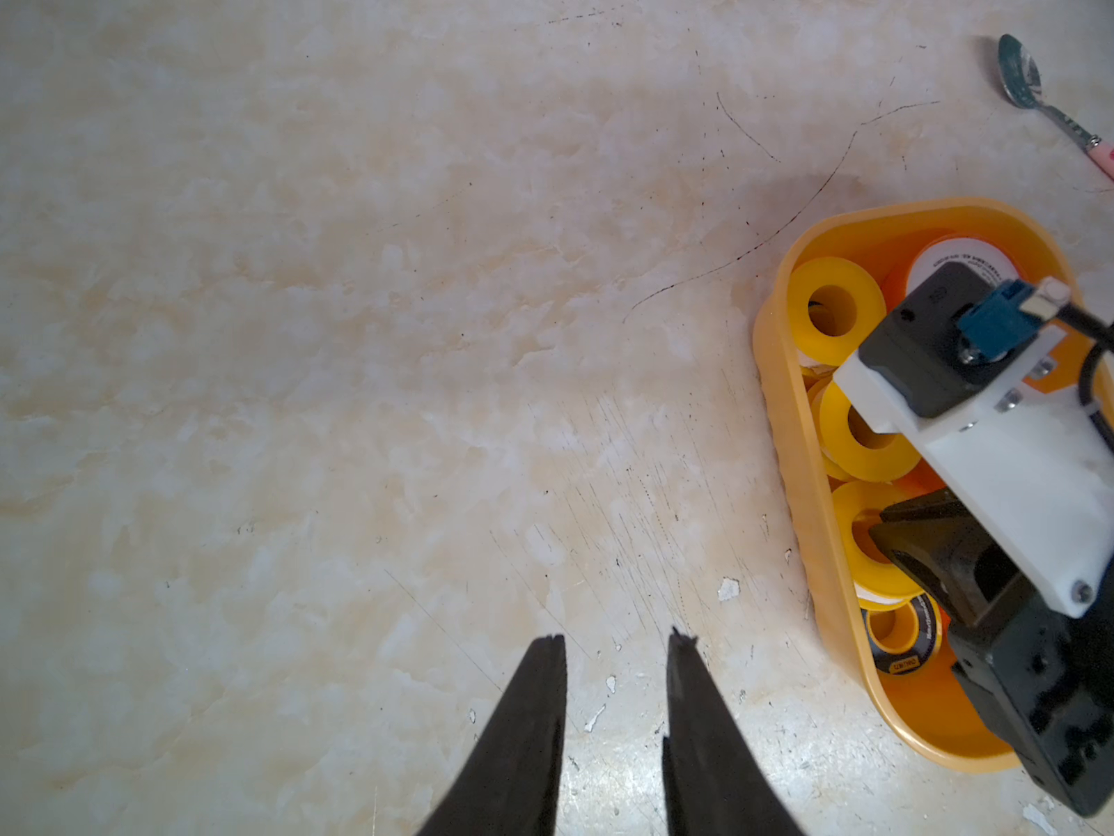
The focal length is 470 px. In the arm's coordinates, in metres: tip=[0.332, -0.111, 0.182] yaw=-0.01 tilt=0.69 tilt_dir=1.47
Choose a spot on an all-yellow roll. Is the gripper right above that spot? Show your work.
All-yellow roll: pixel (885, 587)
Going straight down, the gripper lands at: (582, 571)
Gap right in the picture ~ 0.147 m
Gap up in the picture ~ -0.005 m
Picture right, in the arm's axes = (cos(yaw), sin(yaw)) = (cos(-0.01), sin(-0.01)) = (1.000, -0.010)
Picture up, in the arm's axes = (-sin(yaw), cos(yaw)) = (0.010, 1.000)
Move = gap right * picture right + gap up * picture up = 0.147 * (1.000, -0.010) + (-0.005) * (0.010, 1.000) = (0.147, -0.006) m
New position = tip + move = (0.332, -0.111) + (0.147, -0.006) = (0.479, -0.117) m
Length of the move = sqrt(0.147**2 + (-0.006)**2) = 0.147 m
Lined up (within 0.02 m)? 0.147 >= 0.02, so no
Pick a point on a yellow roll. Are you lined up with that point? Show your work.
Yellow roll: pixel (834, 323)
Going straight down, the gripper lands at: (582, 571)
Gap right in the picture ~ 0.142 m
Gap up in the picture ~ 0.127 m
Picture right, in the arm's axes = (cos(yaw), sin(yaw)) = (cos(-0.01), sin(-0.01)) = (1.000, -0.010)
Picture up, in the arm's axes = (-sin(yaw), cos(yaw)) = (0.010, 1.000)
Move = gap right * picture right + gap up * picture up = 0.142 * (1.000, -0.010) + 0.127 * (0.010, 1.000) = (0.143, 0.126) m
New position = tip + move = (0.332, -0.111) + (0.143, 0.126) = (0.475, 0.015) m
Length of the move = sqrt(0.143**2 + 0.126**2) = 0.191 m
Lined up (within 0.02 m)? 0.191 >= 0.02, so no
